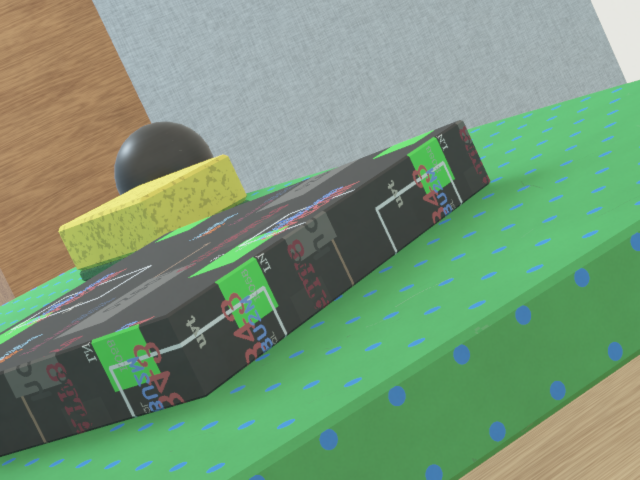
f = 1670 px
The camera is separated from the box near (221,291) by 48 centimetres.
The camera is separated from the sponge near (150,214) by 86 centimetres.
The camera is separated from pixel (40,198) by 211 centimetres.
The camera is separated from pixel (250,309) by 49 centimetres.
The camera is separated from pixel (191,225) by 68 centimetres.
